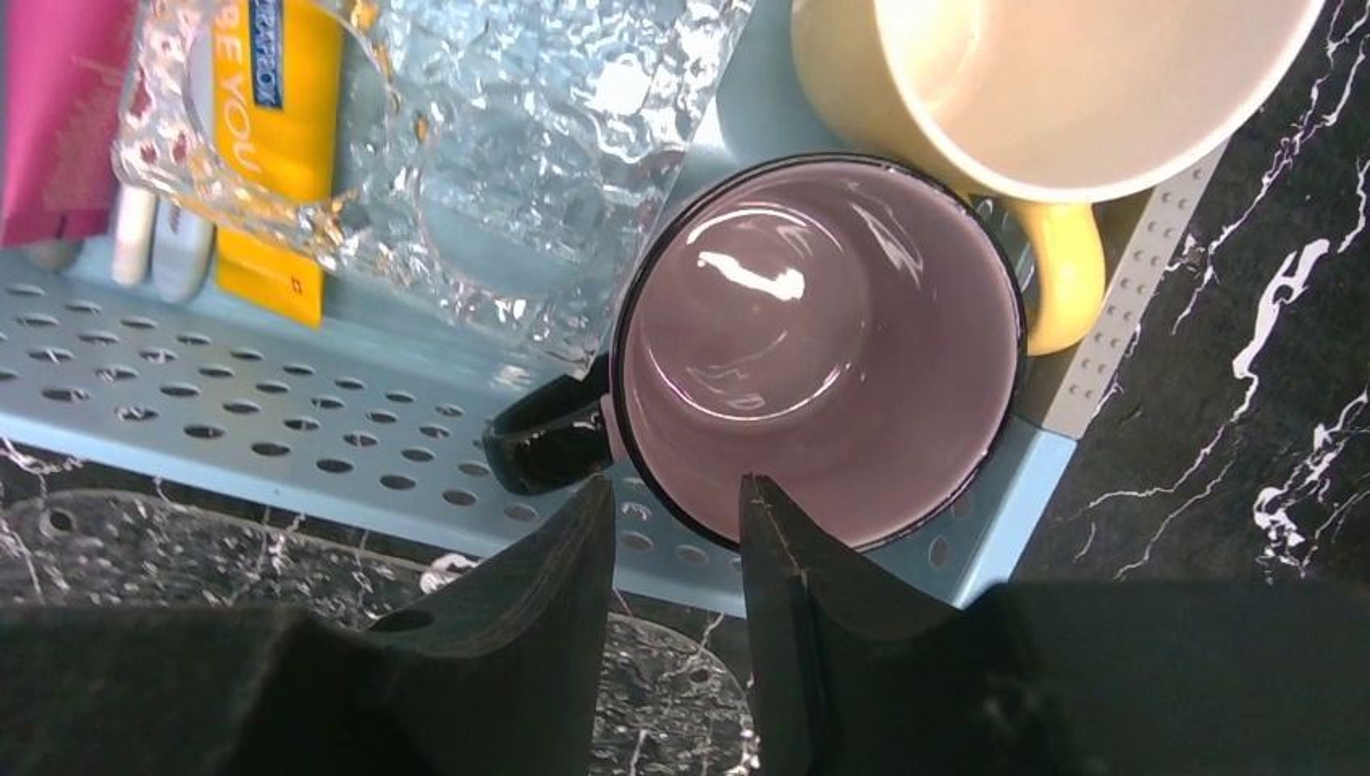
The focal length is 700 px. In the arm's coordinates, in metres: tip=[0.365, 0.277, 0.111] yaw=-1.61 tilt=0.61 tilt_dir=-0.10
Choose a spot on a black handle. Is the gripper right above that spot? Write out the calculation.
Black handle: pixel (545, 440)
Where the gripper would land: (649, 478)
Offset right in the image ≈ -0.024 m
Offset up in the image ≈ 0.003 m
Image right, in the arm's axes = (cos(yaw), sin(yaw)) = (cos(-1.61), sin(-1.61)) = (-0.039, -0.999)
Image up, in the arm's axes = (-sin(yaw), cos(yaw)) = (0.999, -0.039)
Move = offset right × image right + offset up × image up = -0.024 × (-0.039, -0.999) + 0.003 × (0.999, -0.039) = (0.004, 0.024) m
Target = tip + move = (0.365, 0.277) + (0.004, 0.024) = (0.369, 0.301) m
Length of the move = √(0.004² + 0.024²) = 0.024 m
Lined up (within 0.02 m)? 0.024 ≥ 0.02, so no
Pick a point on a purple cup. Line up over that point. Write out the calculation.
Purple cup: pixel (811, 364)
Where the gripper would land: (649, 478)
Offset right in the image ≈ 0.042 m
Offset up in the image ≈ 0.016 m
Image right, in the arm's axes = (cos(yaw), sin(yaw)) = (cos(-1.61), sin(-1.61)) = (-0.039, -0.999)
Image up, in the arm's axes = (-sin(yaw), cos(yaw)) = (0.999, -0.039)
Move = offset right × image right + offset up × image up = 0.042 × (-0.039, -0.999) + 0.016 × (0.999, -0.039) = (0.014, -0.043) m
Target = tip + move = (0.365, 0.277) + (0.014, -0.043) = (0.379, 0.234) m
Length of the move = √(0.014² + (-0.043)²) = 0.045 m
Already lined up (within 0.02 m)? 0.045 ≥ 0.02, so no
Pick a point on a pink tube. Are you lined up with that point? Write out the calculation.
Pink tube: pixel (68, 36)
Where the gripper would land: (649, 478)
Offset right in the image ≈ -0.138 m
Offset up in the image ≈ 0.096 m
Image right, in the arm's axes = (cos(yaw), sin(yaw)) = (cos(-1.61), sin(-1.61)) = (-0.039, -0.999)
Image up, in the arm's axes = (-sin(yaw), cos(yaw)) = (0.999, -0.039)
Move = offset right × image right + offset up × image up = -0.138 × (-0.039, -0.999) + 0.096 × (0.999, -0.039) = (0.101, 0.134) m
Target = tip + move = (0.365, 0.277) + (0.101, 0.134) = (0.466, 0.411) m
Length of the move = √(0.101² + 0.134²) = 0.168 m
Lined up (within 0.02 m)? 0.168 ≥ 0.02, so no
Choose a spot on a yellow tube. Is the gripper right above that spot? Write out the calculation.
Yellow tube: pixel (278, 39)
Where the gripper would land: (649, 478)
Offset right in the image ≈ -0.091 m
Offset up in the image ≈ 0.097 m
Image right, in the arm's axes = (cos(yaw), sin(yaw)) = (cos(-1.61), sin(-1.61)) = (-0.039, -0.999)
Image up, in the arm's axes = (-sin(yaw), cos(yaw)) = (0.999, -0.039)
Move = offset right × image right + offset up × image up = -0.091 × (-0.039, -0.999) + 0.097 × (0.999, -0.039) = (0.100, 0.087) m
Target = tip + move = (0.365, 0.277) + (0.100, 0.087) = (0.465, 0.364) m
Length of the move = √(0.100² + 0.087²) = 0.133 m
Lined up (within 0.02 m)? 0.133 ≥ 0.02, so no
